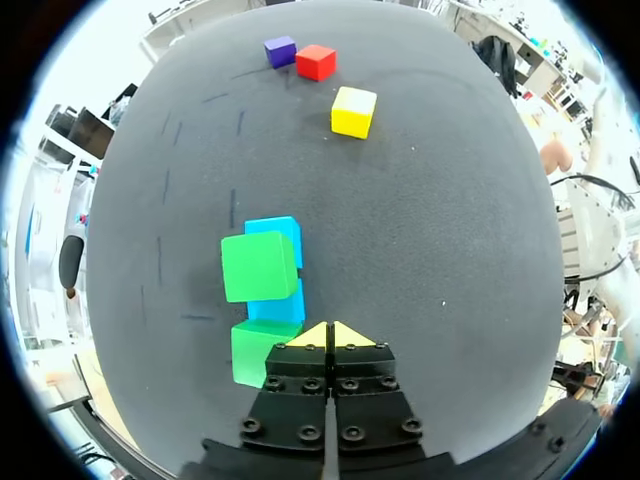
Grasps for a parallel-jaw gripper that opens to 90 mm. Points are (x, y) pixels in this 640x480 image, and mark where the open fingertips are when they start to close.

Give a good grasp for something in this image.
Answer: [[322, 113], [383, 126]]

